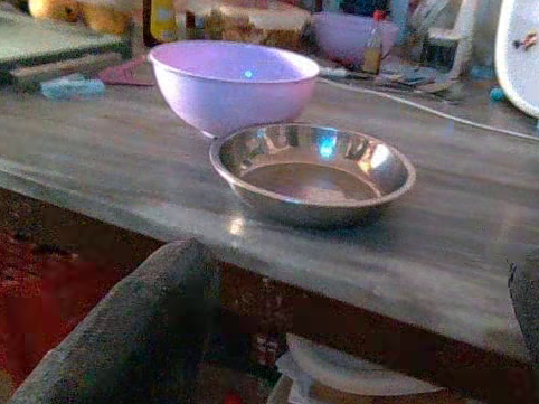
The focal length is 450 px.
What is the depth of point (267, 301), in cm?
27.2
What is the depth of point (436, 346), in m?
0.243
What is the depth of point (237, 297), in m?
0.277
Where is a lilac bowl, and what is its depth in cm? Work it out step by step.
Pixel: (225, 87)
Endpoints: (159, 88), (313, 88)
Size in the image = 313 − 159 = 154 px
Actual size ≈ 12.5 cm
Depth = focal length × actual size / size in the image = 450 × 12.5 / 154 = 36.5 cm
